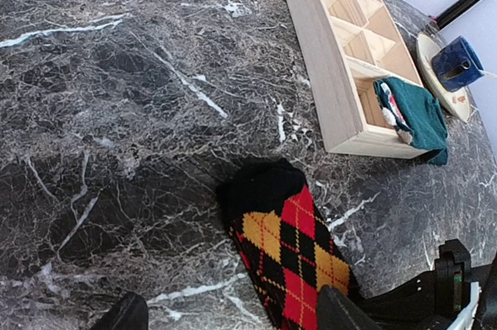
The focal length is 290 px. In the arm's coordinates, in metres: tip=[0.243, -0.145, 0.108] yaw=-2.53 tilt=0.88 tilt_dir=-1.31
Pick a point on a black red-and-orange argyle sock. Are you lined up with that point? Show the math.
Black red-and-orange argyle sock: pixel (272, 220)
Going straight down, the gripper lands at: (171, 285)
Offset right in the picture ~ 0.073 m
Offset up in the picture ~ 0.047 m
Picture right, in the arm's axes = (cos(yaw), sin(yaw)) = (cos(-2.53), sin(-2.53)) = (-0.819, -0.574)
Picture up, in the arm's axes = (-sin(yaw), cos(yaw)) = (0.574, -0.819)
Move = offset right * picture right + offset up * picture up = 0.073 * (-0.819, -0.574) + 0.047 * (0.574, -0.819) = (-0.033, -0.080) m
Target = tip + move = (0.243, -0.145) + (-0.033, -0.080) = (0.210, -0.225) m
Distance to move = sqrt((-0.033)**2 + (-0.080)**2) = 0.087 m
Lined up (within 0.02 m)? 0.087 >= 0.02, so no
